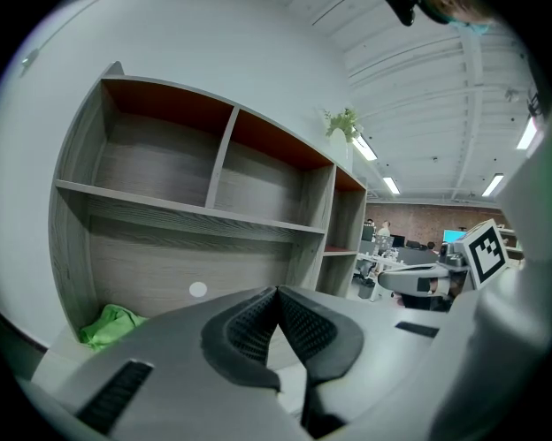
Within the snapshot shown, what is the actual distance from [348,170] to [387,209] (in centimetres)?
477.1

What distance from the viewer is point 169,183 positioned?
0.866 ft

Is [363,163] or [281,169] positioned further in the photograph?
[363,163]

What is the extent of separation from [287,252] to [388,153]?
322.5 centimetres

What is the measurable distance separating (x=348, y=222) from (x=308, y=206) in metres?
0.25

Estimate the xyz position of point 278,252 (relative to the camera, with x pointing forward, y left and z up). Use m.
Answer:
(0.444, -0.008, -0.108)

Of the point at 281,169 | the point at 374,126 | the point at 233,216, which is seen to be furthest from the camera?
the point at 374,126

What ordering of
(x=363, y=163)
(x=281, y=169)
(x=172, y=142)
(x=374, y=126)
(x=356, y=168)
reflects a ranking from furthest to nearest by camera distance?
(x=356, y=168) > (x=363, y=163) > (x=374, y=126) > (x=281, y=169) > (x=172, y=142)

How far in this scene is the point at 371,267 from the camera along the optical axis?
2.52 meters

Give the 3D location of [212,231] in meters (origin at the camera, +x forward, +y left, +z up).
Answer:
(0.315, 0.158, -0.026)

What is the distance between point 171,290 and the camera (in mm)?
273

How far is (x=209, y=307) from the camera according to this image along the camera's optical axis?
0.06 m

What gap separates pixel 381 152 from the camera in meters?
2.19

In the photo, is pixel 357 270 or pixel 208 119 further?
pixel 357 270

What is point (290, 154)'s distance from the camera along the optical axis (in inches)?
14.43

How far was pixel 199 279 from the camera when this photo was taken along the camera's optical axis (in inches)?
12.42

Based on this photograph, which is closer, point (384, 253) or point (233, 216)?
point (233, 216)

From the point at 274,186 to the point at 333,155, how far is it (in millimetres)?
259

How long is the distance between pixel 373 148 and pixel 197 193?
10.419 feet

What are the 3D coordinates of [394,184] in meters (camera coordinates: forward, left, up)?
(2.752, -3.063, 0.958)

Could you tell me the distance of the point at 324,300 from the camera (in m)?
0.07

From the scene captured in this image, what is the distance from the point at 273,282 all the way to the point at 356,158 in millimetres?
3273

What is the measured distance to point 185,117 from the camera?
229mm
